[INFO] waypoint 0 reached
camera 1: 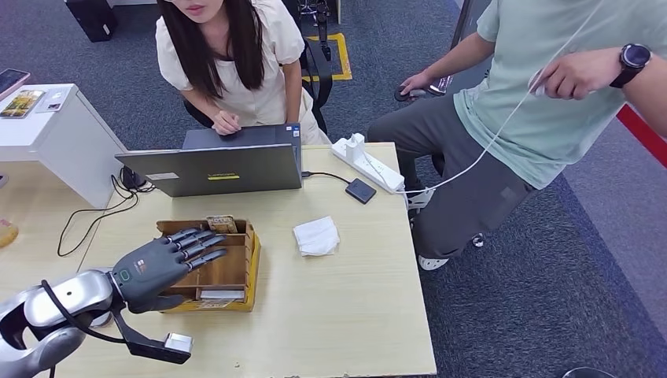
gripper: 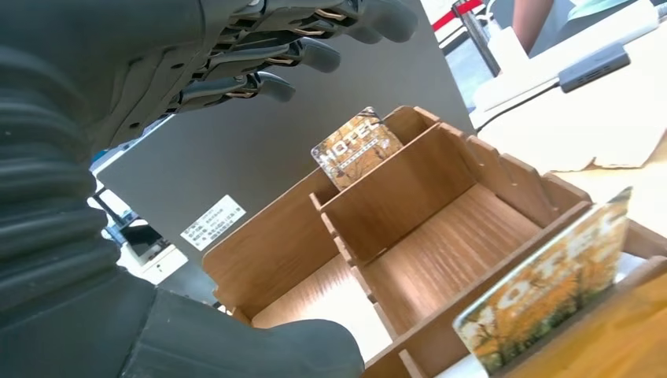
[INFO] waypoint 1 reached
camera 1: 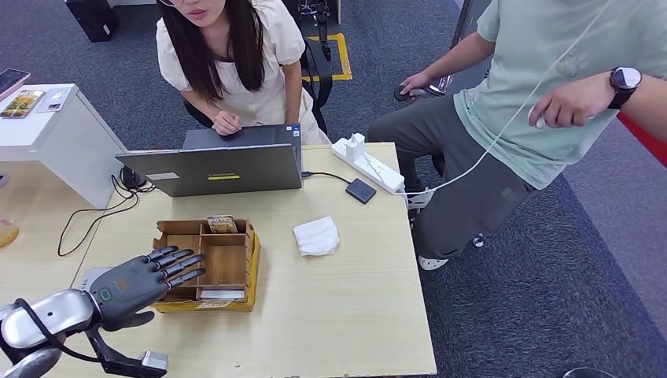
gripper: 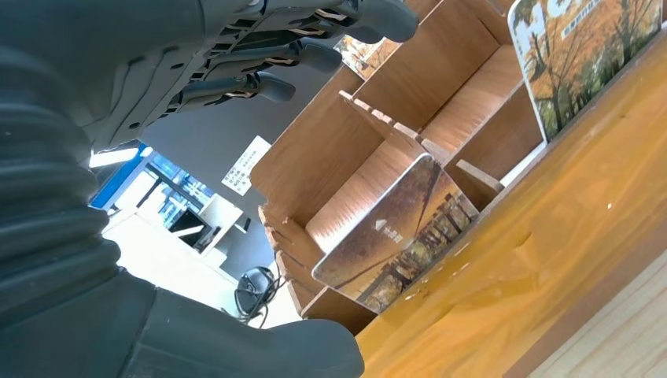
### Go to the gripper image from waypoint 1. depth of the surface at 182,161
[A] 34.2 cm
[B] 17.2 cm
A

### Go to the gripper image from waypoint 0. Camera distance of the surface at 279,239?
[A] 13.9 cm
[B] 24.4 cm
B

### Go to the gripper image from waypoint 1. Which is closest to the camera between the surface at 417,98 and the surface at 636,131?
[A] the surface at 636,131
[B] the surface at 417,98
A

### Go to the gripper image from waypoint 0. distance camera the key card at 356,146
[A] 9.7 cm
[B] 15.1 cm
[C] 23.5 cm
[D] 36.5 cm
C

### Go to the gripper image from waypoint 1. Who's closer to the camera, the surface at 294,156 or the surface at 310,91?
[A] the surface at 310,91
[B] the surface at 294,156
B

